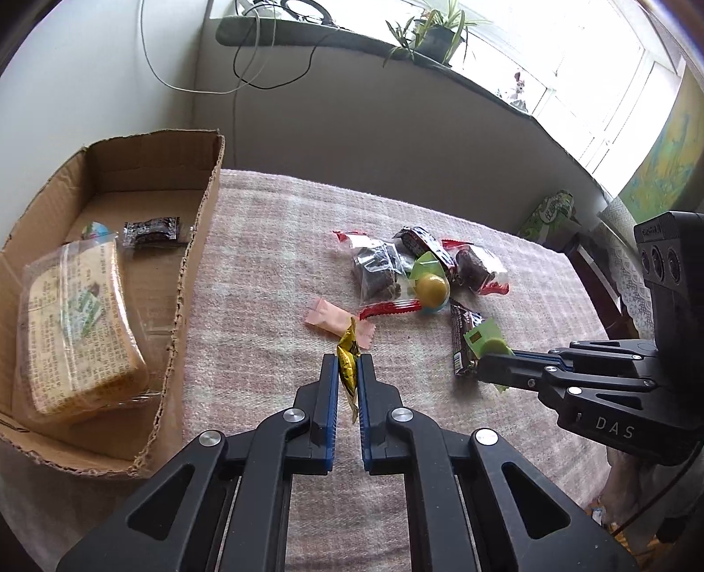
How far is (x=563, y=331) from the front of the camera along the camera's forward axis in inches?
11.23

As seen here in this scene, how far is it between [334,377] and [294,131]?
2.054 ft

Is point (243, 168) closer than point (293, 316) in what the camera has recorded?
No

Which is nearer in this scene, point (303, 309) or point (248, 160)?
point (303, 309)

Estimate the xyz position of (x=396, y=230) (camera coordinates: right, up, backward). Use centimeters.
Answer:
(4.8, 6.0, -28.4)

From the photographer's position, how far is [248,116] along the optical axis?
51.1 centimetres

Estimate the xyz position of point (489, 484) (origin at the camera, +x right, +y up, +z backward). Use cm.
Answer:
(3.4, -4.8, -4.7)

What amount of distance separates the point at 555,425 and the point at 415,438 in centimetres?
24.1

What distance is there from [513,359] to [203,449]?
156mm

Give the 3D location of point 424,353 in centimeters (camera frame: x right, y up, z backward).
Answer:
(5.6, -5.2, -20.0)

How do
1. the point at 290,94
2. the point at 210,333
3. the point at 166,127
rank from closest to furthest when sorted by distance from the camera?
the point at 210,333
the point at 166,127
the point at 290,94

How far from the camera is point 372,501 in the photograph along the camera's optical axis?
0.395ft

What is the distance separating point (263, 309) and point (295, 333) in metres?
0.028

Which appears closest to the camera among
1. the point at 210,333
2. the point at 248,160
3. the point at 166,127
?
the point at 210,333

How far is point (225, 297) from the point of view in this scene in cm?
17.6

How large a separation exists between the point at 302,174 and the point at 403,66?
0.376 m

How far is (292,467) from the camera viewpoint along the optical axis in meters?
0.065

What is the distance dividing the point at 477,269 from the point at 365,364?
0.617 ft

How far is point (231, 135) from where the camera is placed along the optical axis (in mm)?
539

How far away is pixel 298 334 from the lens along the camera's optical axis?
178 mm

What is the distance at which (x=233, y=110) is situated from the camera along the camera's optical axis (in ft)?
1.612

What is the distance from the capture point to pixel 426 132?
1.959 feet

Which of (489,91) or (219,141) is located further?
(489,91)
